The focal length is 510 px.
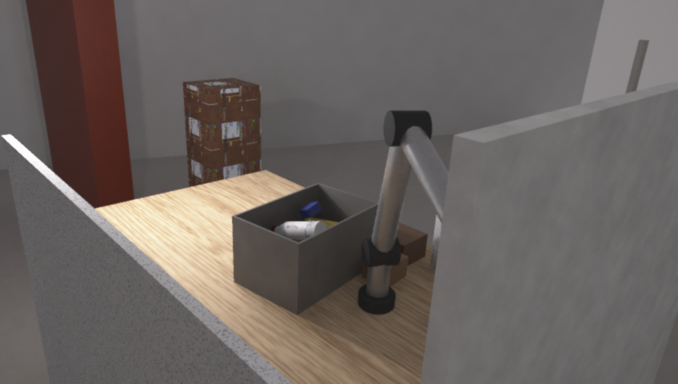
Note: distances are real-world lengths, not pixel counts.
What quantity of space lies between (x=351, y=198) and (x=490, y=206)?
3.216ft

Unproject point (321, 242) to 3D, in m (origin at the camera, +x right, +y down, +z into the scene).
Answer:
(-0.038, 0.107, 1.086)

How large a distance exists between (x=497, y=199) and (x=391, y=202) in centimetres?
65.9

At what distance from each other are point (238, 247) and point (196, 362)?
48.7cm

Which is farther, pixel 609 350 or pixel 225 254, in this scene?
pixel 225 254

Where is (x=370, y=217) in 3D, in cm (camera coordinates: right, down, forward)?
(7.6, 6.1, 122.8)

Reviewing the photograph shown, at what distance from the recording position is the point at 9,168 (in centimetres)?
135.0

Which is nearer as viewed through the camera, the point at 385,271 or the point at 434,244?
the point at 385,271

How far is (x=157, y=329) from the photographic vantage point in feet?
2.490

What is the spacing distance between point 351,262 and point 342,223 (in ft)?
0.414

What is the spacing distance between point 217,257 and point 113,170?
158.5 centimetres

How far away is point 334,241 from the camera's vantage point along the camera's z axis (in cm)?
112.8

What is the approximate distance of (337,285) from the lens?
1185 millimetres

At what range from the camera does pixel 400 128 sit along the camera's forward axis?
0.874m

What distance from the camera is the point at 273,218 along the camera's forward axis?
1.243 meters

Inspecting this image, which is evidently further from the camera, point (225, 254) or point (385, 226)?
point (225, 254)

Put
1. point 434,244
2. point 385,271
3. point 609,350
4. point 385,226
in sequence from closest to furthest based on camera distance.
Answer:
point 609,350 < point 385,226 < point 385,271 < point 434,244

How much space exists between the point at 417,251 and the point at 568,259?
0.878 meters

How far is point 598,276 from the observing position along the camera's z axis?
53.5cm

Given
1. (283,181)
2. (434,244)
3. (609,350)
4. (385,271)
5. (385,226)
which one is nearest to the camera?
(609,350)

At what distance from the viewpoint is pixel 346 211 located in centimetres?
131.7

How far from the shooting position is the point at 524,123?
34.0 cm

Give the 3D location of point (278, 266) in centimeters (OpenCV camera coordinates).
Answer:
(-12.8, 15.9, 108.2)
